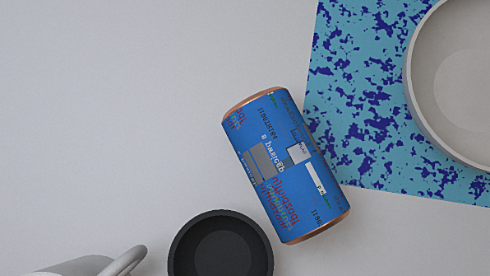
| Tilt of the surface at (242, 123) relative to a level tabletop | 34° |
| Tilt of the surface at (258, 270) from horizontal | 54° |
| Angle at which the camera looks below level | 81° |
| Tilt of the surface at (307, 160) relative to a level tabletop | 27° |
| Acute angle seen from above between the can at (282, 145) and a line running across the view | 63° |
